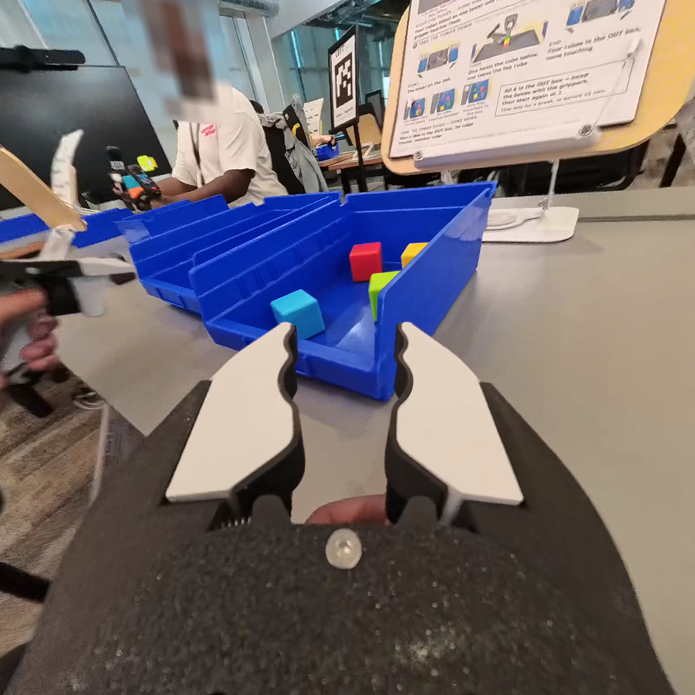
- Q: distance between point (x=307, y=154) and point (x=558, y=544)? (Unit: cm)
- Around 162 centimetres.
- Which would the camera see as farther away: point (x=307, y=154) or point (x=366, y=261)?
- Point (x=307, y=154).
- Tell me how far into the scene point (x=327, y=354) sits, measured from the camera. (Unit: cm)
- Around 22 centimetres.
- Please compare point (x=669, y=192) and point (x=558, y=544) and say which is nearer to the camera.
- Point (x=558, y=544).
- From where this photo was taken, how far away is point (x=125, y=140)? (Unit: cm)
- Around 311 centimetres.
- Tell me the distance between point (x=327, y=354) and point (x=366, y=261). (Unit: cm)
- Around 23 centimetres.
